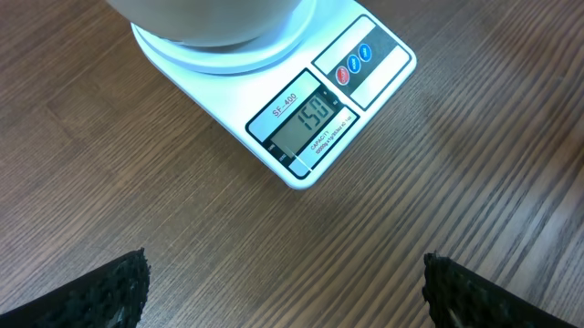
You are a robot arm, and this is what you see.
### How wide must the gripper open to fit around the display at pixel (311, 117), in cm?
~2.1 cm

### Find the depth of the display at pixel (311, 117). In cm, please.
~21.5 cm

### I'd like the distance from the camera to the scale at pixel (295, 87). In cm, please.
~21.7 cm

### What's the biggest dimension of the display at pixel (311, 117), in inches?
~1.9 in

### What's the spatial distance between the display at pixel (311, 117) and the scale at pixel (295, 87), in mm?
~26 mm

